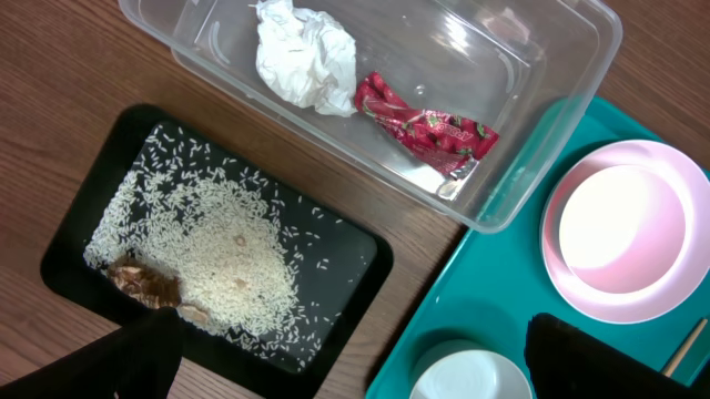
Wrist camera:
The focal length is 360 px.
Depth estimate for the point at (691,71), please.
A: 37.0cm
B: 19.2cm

A

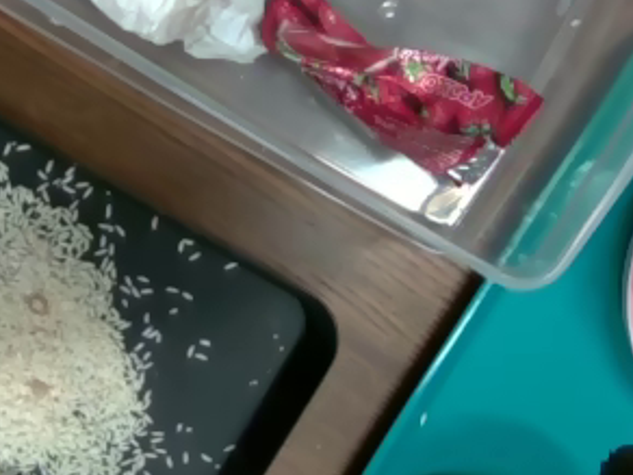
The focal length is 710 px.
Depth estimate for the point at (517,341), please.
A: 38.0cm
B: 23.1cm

A

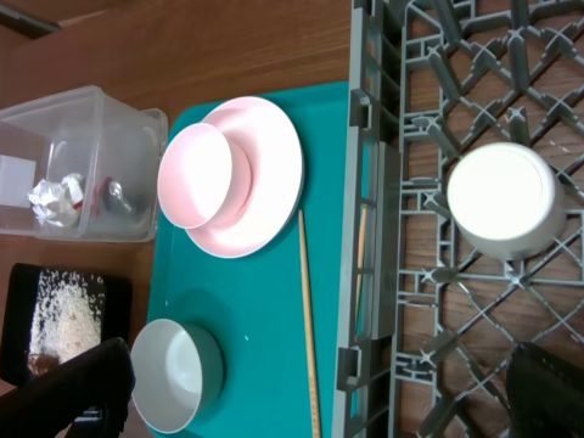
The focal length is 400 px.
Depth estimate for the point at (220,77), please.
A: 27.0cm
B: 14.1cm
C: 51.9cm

C

